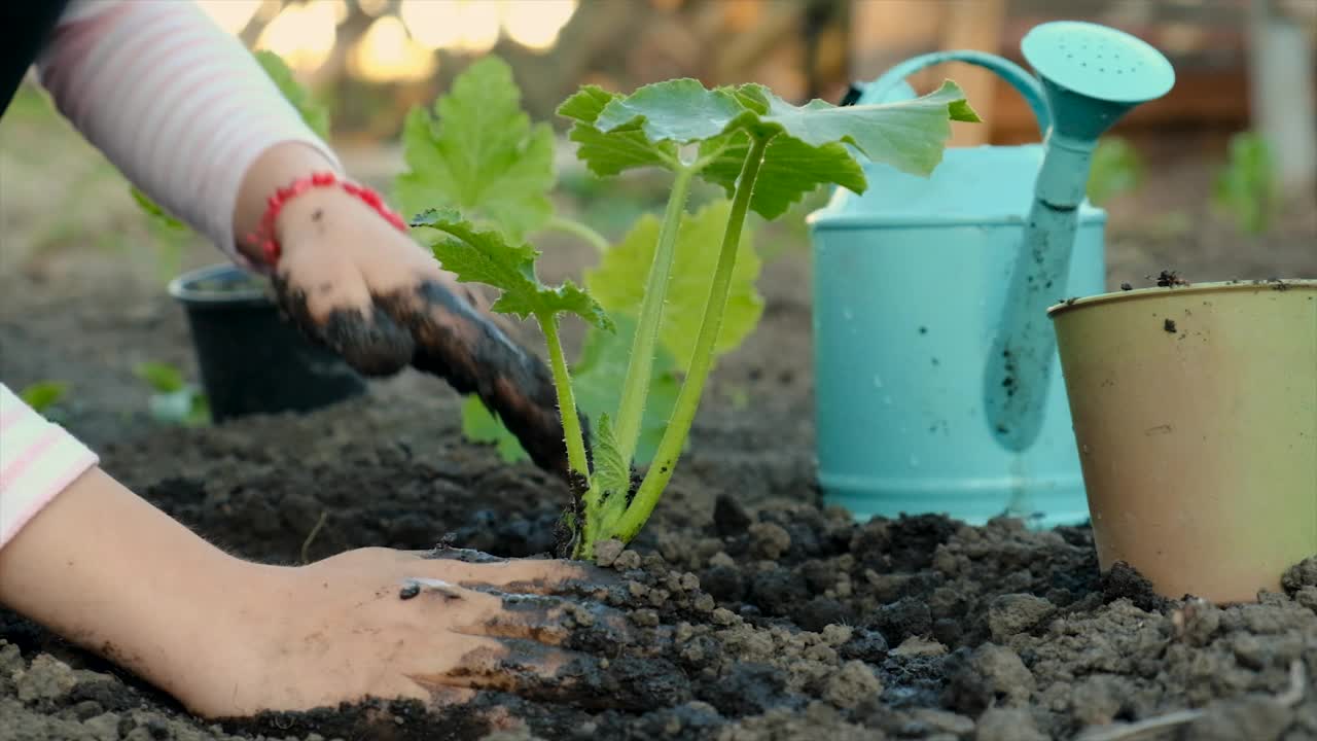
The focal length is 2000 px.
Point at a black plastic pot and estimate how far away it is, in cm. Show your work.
Pixel: (255, 350)
Edge pixels: (174, 278), (327, 404)
Size in the image = sqrt((327 - 174)**2 + (404 - 278)**2) = 198 px
Physical size ~ 11.5 cm
Distance from the camera = focal length * physical size / size in the image = 2000 * 11.5 / 198 = 116.2 cm
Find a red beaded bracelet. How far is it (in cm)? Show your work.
Pixel: (297, 190)
Edge pixels: (248, 238), (379, 193)
Size in the image = sqrt((379 - 248)**2 + (238 - 193)**2) = 139 px
Physical size ~ 5.8 cm
Distance from the camera = focal length * physical size / size in the image = 2000 * 5.8 / 139 = 83.5 cm
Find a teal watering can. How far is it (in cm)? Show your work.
Pixel: (967, 298)
Edge pixels: (892, 516), (1066, 22)
Size in the image = sqrt((1066 - 892)**2 + (516 - 22)**2) = 524 px
Physical size ~ 23.4 cm
Distance from the camera = focal length * physical size / size in the image = 2000 * 23.4 / 524 = 89.3 cm
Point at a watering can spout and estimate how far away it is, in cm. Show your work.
Pixel: (1059, 187)
Edge pixels: (1000, 440), (1103, 29)
Size in the image = sqrt((1103 - 1000)**2 + (440 - 29)**2) = 424 px
Physical size ~ 17.3 cm
Distance from the camera = focal length * physical size / size in the image = 2000 * 17.3 / 424 = 81.6 cm
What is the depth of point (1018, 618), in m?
0.72
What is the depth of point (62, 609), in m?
0.68
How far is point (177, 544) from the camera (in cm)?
68.5
